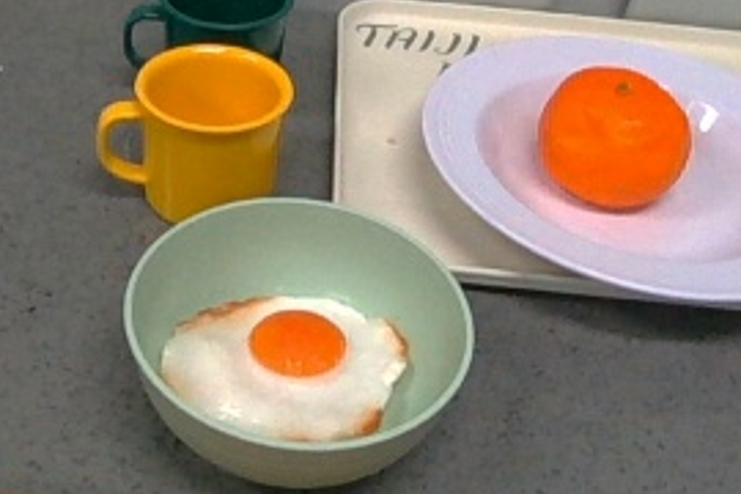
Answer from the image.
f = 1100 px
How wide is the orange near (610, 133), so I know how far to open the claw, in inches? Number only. 2.9
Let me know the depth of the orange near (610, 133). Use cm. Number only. 54.5
